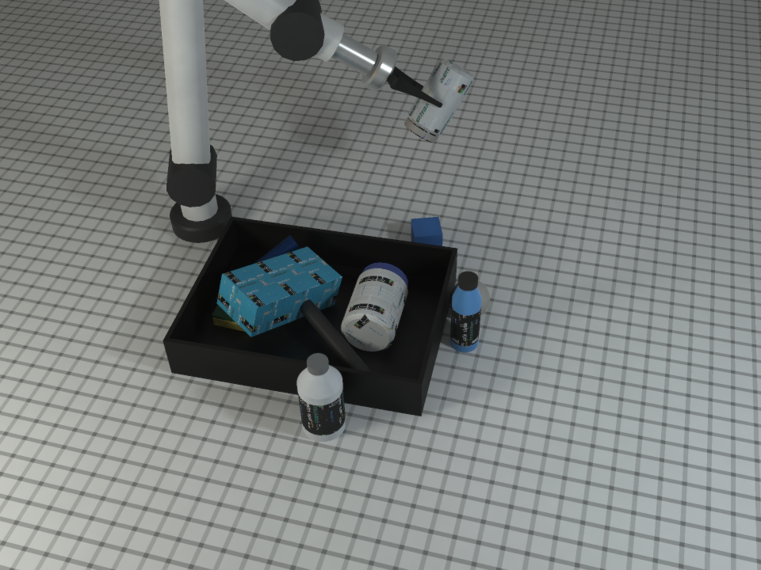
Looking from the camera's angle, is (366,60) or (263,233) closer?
(366,60)

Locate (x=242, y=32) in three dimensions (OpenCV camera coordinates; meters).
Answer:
(-0.335, -0.614, 2.211)

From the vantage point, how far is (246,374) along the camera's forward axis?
139.1 cm

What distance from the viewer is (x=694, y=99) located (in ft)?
6.428

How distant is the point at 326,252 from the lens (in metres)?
1.586

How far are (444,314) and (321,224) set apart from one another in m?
0.344

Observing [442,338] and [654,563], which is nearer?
[654,563]

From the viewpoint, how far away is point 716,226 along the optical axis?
5.444ft

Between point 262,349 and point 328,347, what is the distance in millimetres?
105

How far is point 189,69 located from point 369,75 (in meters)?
0.291

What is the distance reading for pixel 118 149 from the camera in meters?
1.871

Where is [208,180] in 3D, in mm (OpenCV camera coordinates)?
(-295, -181, 1568)

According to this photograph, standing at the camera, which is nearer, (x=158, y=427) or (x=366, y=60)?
(x=158, y=427)

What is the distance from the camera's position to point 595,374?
55.61 inches

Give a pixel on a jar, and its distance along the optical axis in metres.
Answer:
[375,307], 1.406 metres

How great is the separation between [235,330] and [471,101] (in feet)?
2.623

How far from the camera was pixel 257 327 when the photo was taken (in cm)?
141.0

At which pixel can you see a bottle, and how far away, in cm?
[321,399], 126.4 cm

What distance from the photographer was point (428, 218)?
1.616 m
